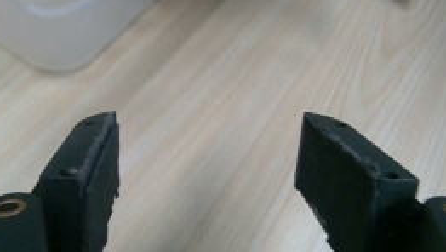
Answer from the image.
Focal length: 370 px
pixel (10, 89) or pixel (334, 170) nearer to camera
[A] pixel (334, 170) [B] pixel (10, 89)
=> [A]
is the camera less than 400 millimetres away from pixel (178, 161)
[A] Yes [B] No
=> [A]
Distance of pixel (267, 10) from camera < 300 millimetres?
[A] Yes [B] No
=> [A]
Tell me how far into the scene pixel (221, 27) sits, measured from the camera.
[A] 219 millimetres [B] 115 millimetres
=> [A]
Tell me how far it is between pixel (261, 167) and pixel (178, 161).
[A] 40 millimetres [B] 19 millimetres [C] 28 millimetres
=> [A]
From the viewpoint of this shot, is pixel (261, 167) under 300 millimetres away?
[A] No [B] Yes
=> [B]
